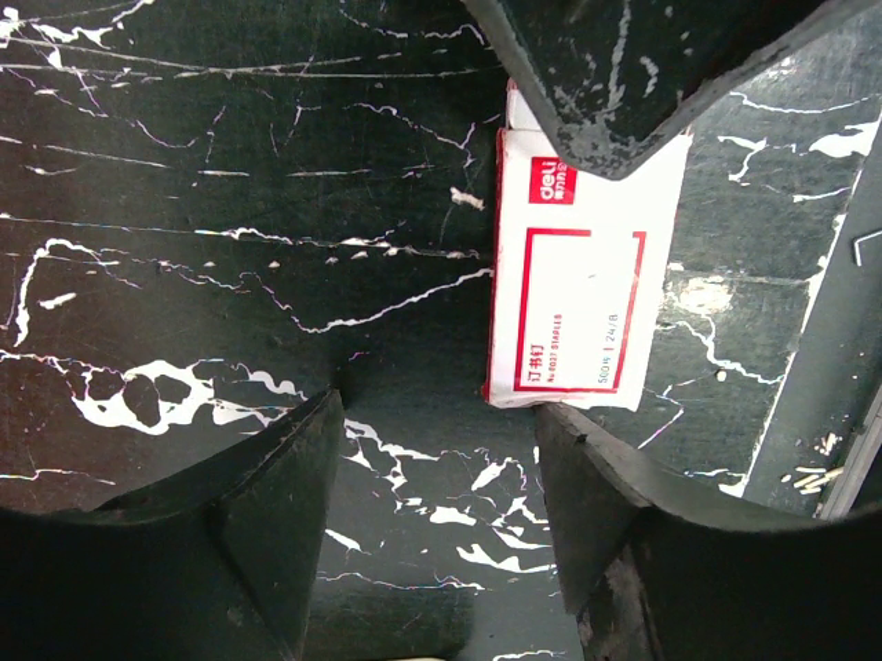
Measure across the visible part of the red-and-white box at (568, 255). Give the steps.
True span ≈ 4.0 cm
Endpoints: (495, 242), (664, 273)
Span in pixels = √((664 - 495)² + (273 - 242)²) = 172 px
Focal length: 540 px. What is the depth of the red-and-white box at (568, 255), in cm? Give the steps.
Distance from the camera = focal length × true span / span in pixels = 540 × 4.0 / 172 = 12.6 cm
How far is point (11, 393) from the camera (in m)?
0.159
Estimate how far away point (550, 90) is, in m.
0.076
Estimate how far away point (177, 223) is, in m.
0.135
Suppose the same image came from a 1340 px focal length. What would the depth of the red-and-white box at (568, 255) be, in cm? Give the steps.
Distance from the camera = focal length × true span / span in pixels = 1340 × 4.0 / 172 = 31.2 cm
